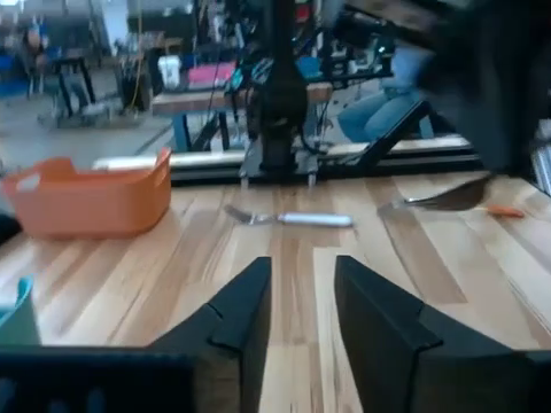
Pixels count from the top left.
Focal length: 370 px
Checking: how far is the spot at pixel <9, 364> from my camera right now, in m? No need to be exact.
Roughly 0.03 m
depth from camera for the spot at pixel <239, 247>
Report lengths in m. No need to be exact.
Roughly 0.44 m
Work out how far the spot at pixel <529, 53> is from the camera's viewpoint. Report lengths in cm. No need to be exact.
Roughly 17 cm
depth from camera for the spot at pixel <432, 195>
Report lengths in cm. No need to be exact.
Roughly 52 cm
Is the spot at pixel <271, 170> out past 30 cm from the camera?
Yes
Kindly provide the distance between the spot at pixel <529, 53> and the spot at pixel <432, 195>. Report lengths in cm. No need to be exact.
Roughly 36 cm
